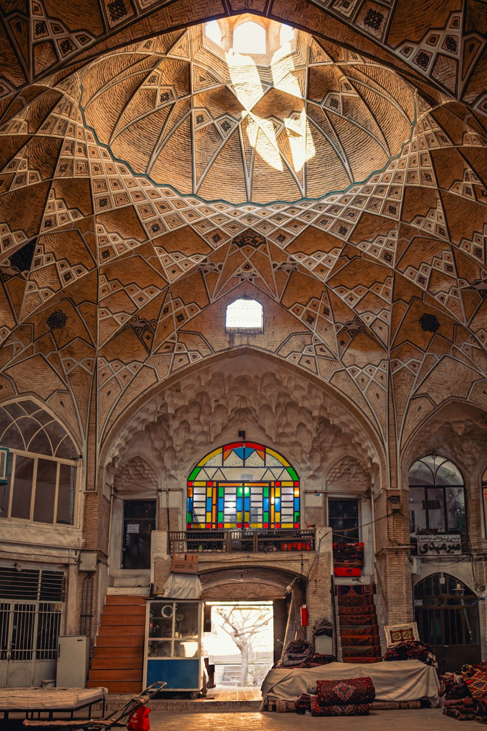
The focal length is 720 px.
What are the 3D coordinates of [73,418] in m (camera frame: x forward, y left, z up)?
(18.25, 4.32, -1.34)

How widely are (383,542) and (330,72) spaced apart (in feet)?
37.2

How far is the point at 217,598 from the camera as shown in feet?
62.1

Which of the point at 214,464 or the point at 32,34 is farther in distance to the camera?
the point at 214,464

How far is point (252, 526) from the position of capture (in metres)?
20.0

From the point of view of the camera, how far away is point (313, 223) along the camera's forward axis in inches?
675

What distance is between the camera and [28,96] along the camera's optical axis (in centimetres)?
1146

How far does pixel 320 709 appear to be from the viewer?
39.0 feet

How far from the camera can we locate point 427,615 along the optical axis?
19.0 meters

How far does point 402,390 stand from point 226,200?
660cm

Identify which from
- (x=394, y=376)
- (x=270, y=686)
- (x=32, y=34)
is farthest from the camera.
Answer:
(x=394, y=376)

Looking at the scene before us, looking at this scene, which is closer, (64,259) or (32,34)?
(32,34)

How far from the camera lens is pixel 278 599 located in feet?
68.4

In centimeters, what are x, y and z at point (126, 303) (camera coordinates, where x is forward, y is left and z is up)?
(1788, 291, 154)

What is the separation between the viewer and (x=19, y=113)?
40.1 ft

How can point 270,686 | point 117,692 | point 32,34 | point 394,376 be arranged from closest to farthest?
point 32,34 → point 270,686 → point 117,692 → point 394,376

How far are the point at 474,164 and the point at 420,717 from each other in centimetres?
988

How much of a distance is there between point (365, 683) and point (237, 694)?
19.9 feet

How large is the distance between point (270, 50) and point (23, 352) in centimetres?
918

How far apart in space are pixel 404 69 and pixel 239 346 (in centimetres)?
904

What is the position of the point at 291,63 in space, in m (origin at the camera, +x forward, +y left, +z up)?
(16.16, -1.08, 6.78)

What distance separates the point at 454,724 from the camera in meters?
10.2
